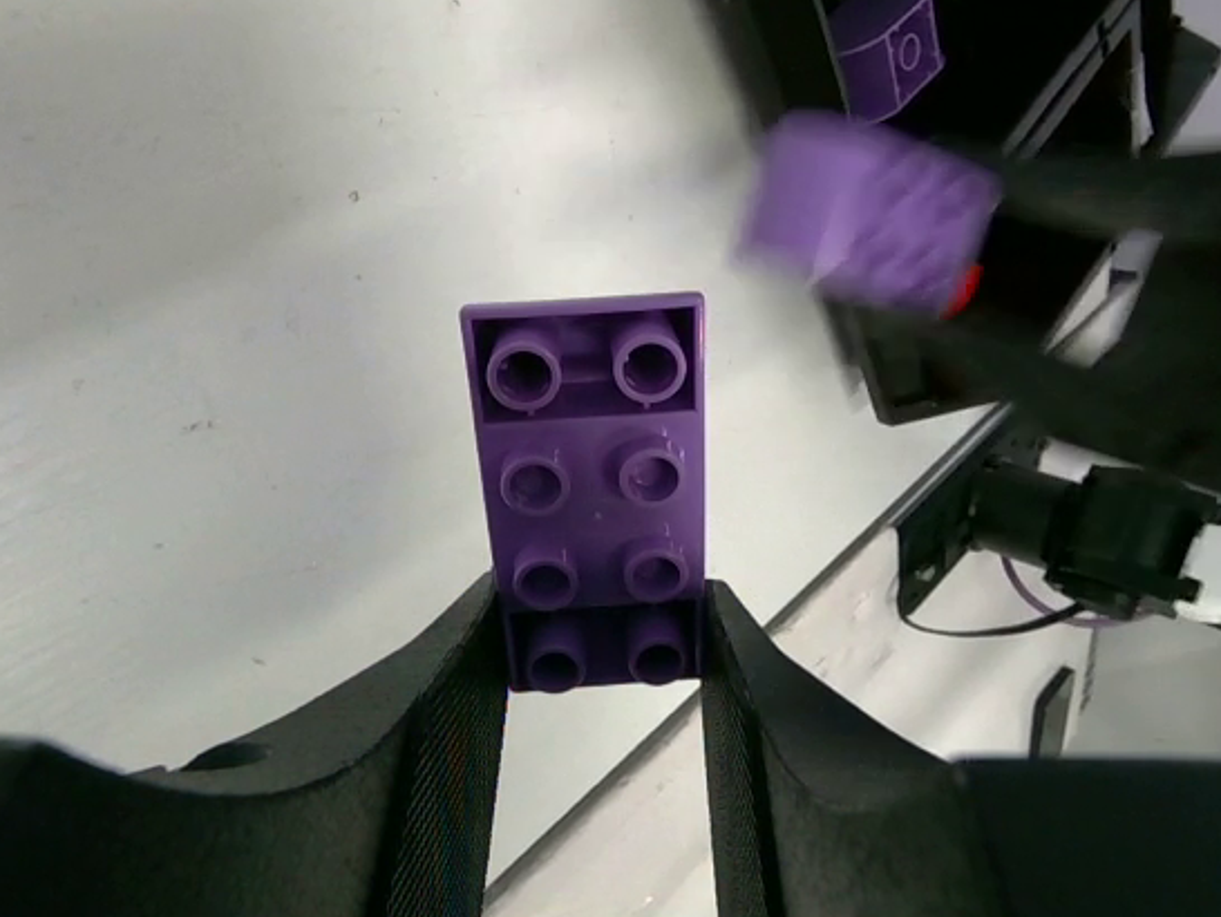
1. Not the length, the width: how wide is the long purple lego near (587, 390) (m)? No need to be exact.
Approx. 0.03 meters
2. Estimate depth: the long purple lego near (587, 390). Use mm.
Approx. 119 millimeters
